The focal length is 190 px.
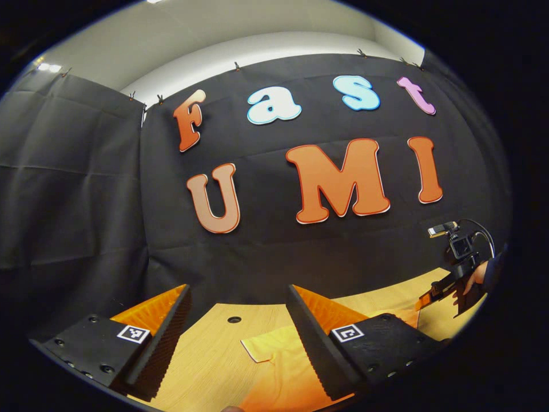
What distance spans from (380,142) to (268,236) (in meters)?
0.476

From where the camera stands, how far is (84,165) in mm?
354

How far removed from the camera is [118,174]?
0.498 meters

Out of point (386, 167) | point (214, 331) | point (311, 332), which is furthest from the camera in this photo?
point (386, 167)

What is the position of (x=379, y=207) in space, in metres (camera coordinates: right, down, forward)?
(0.312, 0.003, 0.477)

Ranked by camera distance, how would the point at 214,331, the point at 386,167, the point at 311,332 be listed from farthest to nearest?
the point at 386,167
the point at 214,331
the point at 311,332

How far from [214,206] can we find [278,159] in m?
0.252

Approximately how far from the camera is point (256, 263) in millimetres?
531

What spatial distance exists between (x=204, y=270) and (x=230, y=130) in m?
0.532

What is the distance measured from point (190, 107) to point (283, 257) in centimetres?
67.5

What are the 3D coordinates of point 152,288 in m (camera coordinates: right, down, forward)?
(-0.464, 0.380, 0.537)

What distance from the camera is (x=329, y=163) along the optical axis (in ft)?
1.592

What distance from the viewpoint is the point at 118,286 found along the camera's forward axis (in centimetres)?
41.0

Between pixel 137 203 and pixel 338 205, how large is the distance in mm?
705

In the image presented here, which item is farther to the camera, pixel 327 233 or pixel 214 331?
pixel 327 233

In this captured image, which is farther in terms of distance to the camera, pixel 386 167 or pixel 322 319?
pixel 386 167

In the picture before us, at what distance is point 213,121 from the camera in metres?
0.523

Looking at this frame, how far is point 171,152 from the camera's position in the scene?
54.7cm

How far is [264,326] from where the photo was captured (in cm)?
32.3

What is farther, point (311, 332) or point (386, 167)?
point (386, 167)

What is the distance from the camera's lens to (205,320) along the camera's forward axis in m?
0.342

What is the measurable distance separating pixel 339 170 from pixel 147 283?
821 millimetres

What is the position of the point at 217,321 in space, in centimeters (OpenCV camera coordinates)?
(-12.3, 32.0, 34.6)
